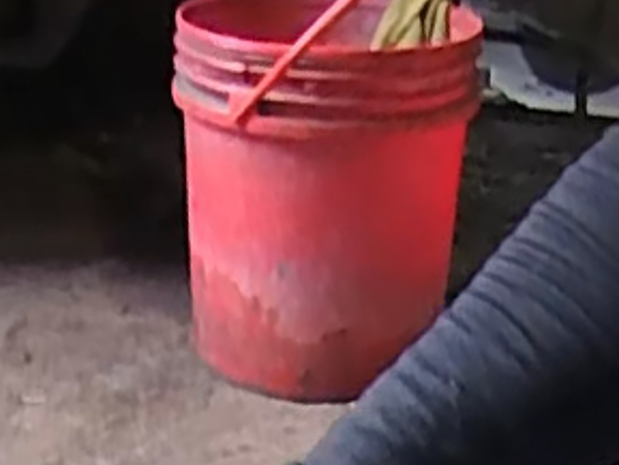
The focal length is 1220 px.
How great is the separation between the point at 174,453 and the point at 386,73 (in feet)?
1.326

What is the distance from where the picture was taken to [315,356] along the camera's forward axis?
1.212m

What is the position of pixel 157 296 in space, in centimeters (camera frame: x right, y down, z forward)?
(-18.6, 7.9, 149.9)

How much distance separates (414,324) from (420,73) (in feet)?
0.987

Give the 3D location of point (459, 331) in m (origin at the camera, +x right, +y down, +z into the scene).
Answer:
(0.043, 0.028, 0.345)

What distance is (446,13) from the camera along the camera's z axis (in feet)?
4.363

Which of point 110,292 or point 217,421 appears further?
point 110,292

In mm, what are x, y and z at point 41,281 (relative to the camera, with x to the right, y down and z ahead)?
(-331, 61, 1518)

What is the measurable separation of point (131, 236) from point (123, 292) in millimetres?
144

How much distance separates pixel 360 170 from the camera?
1161 millimetres

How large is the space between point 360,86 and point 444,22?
27.6cm

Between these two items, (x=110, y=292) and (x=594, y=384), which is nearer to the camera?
(x=594, y=384)

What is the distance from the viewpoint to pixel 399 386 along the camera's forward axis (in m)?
0.339

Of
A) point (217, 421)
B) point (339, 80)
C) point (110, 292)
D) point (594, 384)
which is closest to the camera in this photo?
point (594, 384)

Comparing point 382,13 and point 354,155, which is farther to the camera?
point 382,13

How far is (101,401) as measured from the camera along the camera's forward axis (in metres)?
1.232

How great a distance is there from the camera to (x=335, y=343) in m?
1.209

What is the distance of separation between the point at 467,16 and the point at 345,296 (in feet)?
1.055

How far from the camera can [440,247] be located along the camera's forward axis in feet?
4.238

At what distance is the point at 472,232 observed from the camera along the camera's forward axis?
2189mm

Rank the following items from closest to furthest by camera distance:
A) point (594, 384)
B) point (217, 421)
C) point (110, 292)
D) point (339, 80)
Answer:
point (594, 384), point (339, 80), point (217, 421), point (110, 292)

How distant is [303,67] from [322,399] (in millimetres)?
343

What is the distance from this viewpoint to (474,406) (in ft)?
1.096
